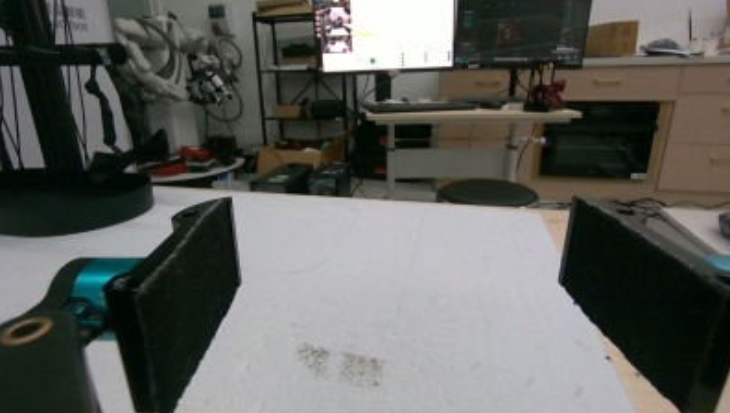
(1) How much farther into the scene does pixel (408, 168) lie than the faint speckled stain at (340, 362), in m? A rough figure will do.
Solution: 1.7 metres.
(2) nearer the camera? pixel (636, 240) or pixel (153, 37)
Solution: Pixel (636, 240).
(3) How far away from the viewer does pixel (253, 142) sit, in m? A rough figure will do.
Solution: 3.5 metres.
